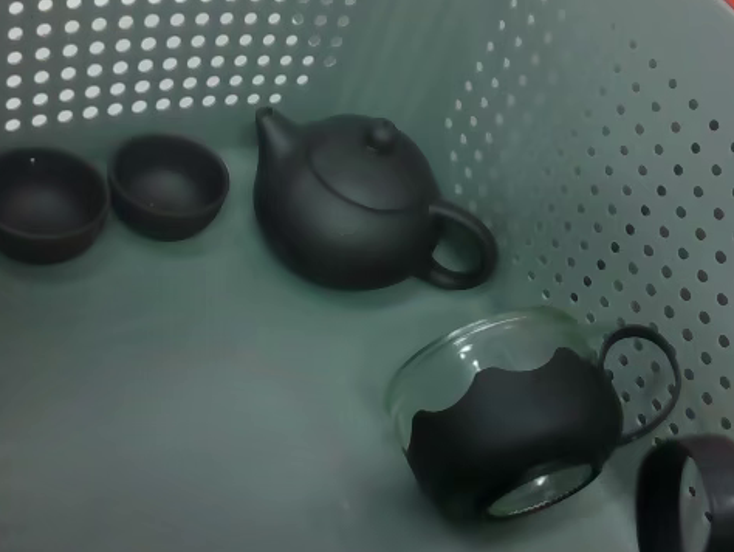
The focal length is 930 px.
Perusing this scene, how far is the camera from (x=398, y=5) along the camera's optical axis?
0.386 meters

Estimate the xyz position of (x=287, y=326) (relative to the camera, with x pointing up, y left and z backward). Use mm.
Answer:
(-20, 32, -376)

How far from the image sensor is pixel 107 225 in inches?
14.81

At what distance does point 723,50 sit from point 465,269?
0.501ft

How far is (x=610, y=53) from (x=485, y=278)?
0.115 meters

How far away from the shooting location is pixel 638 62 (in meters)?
0.329

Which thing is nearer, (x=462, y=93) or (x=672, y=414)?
(x=672, y=414)

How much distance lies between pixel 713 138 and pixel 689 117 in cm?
1.1

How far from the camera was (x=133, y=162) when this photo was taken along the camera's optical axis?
379mm

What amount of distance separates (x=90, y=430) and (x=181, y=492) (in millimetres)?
38

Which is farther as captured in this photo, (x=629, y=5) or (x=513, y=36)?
(x=513, y=36)

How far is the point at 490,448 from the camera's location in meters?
0.306

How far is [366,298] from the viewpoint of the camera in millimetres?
398

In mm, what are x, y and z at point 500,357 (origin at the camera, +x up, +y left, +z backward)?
(-27, -44, -314)

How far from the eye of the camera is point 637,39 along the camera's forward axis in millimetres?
327

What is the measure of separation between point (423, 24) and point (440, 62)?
19mm

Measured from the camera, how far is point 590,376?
1.046ft

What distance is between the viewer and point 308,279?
1.273 ft

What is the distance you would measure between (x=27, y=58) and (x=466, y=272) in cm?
20.1

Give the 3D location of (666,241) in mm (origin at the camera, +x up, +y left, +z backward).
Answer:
(12, -106, -337)

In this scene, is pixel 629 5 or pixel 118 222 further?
pixel 118 222
